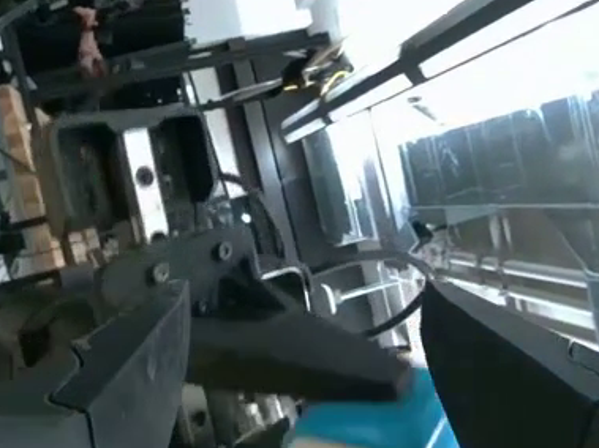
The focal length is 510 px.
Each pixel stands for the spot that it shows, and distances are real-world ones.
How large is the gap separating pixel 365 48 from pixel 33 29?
6.657 ft

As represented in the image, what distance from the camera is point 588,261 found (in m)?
1.88

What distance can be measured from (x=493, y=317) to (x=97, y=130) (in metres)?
0.12

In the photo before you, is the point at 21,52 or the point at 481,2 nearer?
the point at 21,52

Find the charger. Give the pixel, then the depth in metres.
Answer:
(357,447), 0.096 metres

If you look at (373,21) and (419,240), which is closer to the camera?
(373,21)

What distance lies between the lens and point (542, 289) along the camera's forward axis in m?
2.54

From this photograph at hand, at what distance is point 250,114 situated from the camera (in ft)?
13.99

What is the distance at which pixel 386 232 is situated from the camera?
3695 mm

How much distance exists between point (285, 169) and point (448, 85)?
1.83 meters

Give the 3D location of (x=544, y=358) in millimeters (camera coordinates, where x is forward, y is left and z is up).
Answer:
(71, -33, -18)

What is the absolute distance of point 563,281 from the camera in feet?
7.82

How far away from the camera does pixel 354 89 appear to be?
9.837 ft

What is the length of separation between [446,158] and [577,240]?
3.318ft

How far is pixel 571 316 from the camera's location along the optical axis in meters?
2.41

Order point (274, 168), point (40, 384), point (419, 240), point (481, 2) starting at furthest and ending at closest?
point (274, 168) → point (419, 240) → point (481, 2) → point (40, 384)

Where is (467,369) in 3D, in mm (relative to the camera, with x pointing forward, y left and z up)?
(87, -28, -24)

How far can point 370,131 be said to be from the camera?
11.922ft
